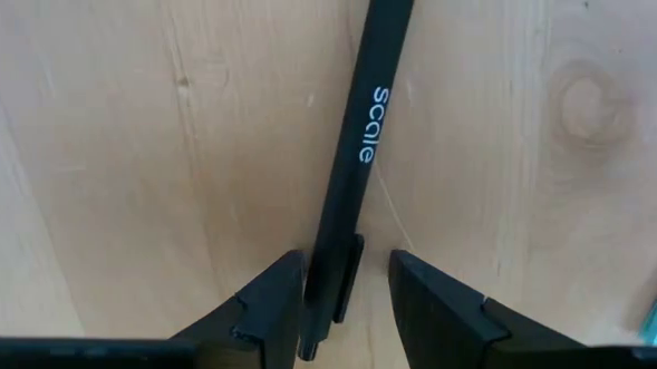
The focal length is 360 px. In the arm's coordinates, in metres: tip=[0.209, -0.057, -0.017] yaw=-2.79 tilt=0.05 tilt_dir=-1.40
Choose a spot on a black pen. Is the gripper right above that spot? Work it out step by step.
Black pen: at (350, 191)
Going straight down, the gripper lands at: (336, 267)
Offset right in the image ~ 0.002 m
Offset up in the image ~ 0.027 m
Image right, in the arm's axes = (cos(yaw), sin(yaw)) = (cos(-2.79), sin(-2.79)) = (-0.939, -0.344)
Image up, in the arm's axes = (-sin(yaw), cos(yaw)) = (0.344, -0.939)
Move = offset right * image right + offset up * image up = 0.002 * (-0.939, -0.344) + 0.027 * (0.344, -0.939) = (0.007, -0.026) m
Goal = tip + move = (0.209, -0.057) + (0.007, -0.026) = (0.216, -0.083) m
Length of the move = sqrt(0.007**2 + (-0.026)**2) = 0.027 m
Lined up (within 0.02 m)? 0.027 >= 0.02, so no
